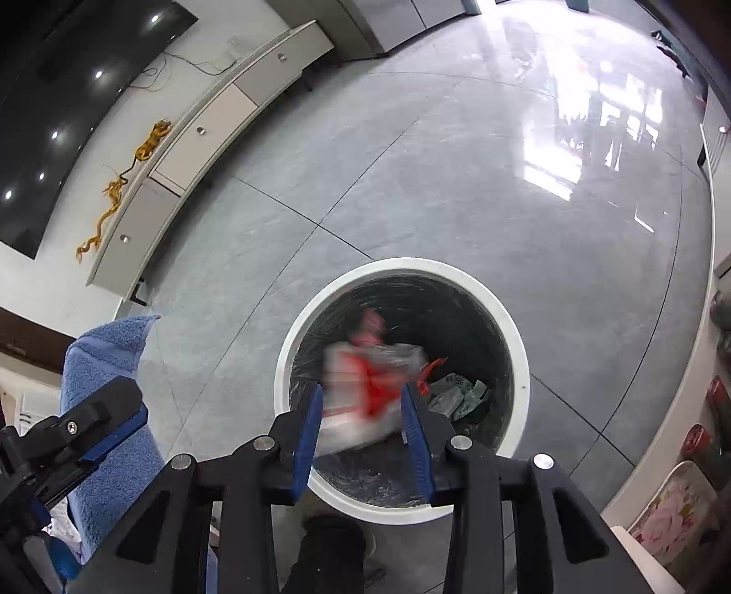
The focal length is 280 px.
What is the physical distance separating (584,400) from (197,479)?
0.53m

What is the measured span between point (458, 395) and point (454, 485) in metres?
0.32

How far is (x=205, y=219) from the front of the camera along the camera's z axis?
1.15 meters

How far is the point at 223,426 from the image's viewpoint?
69.5 cm

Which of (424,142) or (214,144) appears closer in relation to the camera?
(424,142)

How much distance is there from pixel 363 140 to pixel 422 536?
1.08m

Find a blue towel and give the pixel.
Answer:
(110,366)

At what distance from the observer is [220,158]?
4.172ft

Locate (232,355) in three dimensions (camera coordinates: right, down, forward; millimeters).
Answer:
(-374, 107, 755)

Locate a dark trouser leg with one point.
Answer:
(329, 539)

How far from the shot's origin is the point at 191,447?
2.427 feet

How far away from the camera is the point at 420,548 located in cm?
38.6

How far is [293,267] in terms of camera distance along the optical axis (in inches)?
29.23

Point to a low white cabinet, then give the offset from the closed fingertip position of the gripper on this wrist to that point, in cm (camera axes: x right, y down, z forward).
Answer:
(205, 133), offset (-75.6, -93.6, 85.9)

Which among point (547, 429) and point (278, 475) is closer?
point (278, 475)

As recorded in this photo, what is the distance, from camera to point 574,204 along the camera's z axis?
1.466 feet

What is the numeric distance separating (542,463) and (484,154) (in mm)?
743

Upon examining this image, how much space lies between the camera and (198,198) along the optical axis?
1298 mm

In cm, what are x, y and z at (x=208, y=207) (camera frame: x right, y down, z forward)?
(-77.1, -56.3, 118.9)

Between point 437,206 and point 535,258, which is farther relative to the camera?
point 437,206
